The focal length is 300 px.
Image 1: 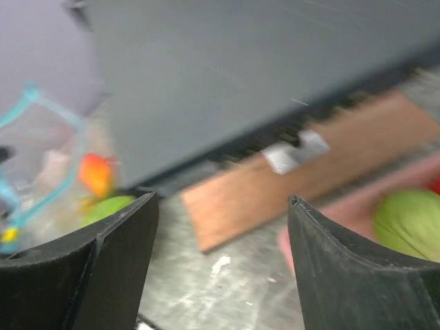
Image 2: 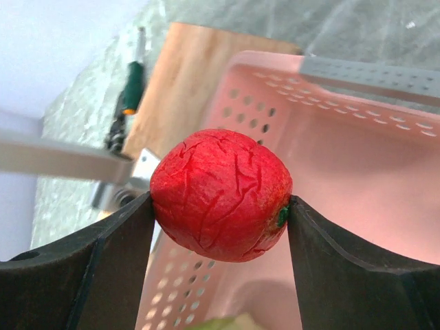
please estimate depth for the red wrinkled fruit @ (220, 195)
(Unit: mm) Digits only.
121
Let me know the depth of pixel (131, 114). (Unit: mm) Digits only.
451
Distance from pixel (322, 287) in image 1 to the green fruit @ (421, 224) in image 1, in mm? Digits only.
312
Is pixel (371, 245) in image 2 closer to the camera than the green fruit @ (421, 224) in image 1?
yes
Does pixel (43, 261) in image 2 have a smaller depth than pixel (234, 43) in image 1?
yes
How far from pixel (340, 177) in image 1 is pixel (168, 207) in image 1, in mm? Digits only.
308
